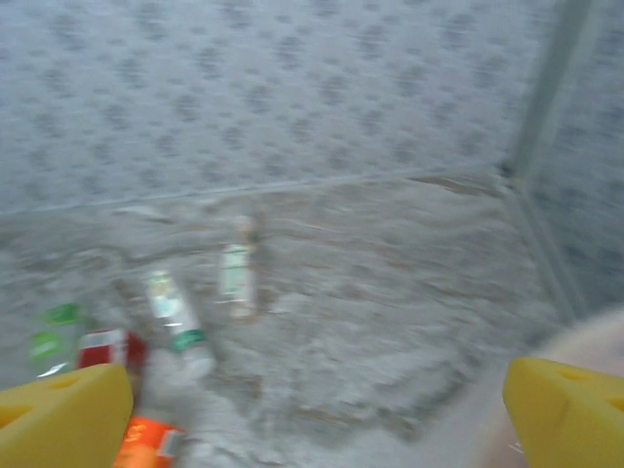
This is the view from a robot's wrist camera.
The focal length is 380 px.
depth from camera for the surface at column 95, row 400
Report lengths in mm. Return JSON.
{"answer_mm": 80}

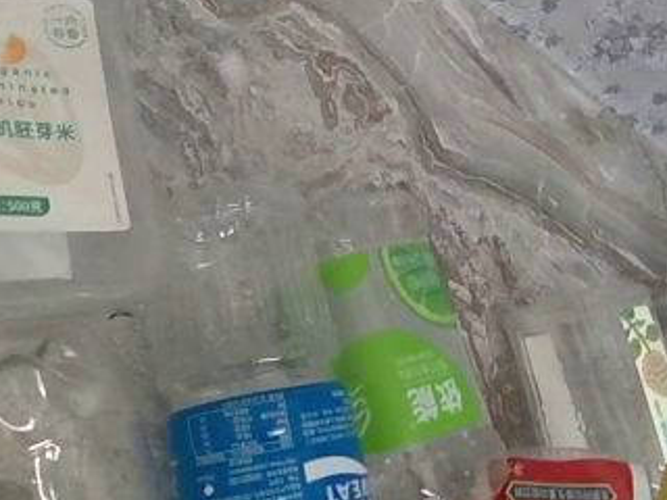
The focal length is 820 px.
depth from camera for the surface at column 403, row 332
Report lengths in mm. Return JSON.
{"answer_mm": 309}

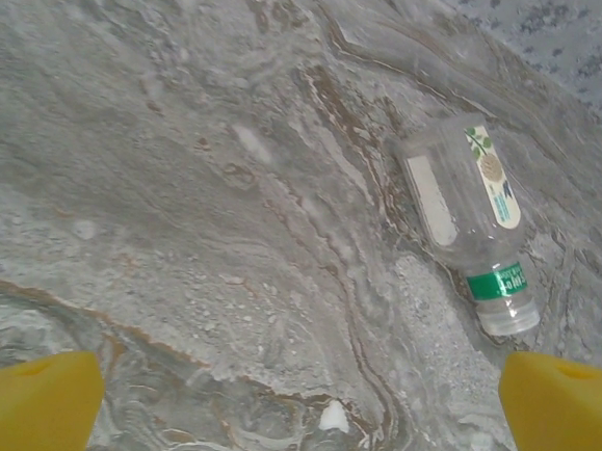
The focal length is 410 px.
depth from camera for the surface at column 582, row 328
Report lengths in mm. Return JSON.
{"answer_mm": 405}

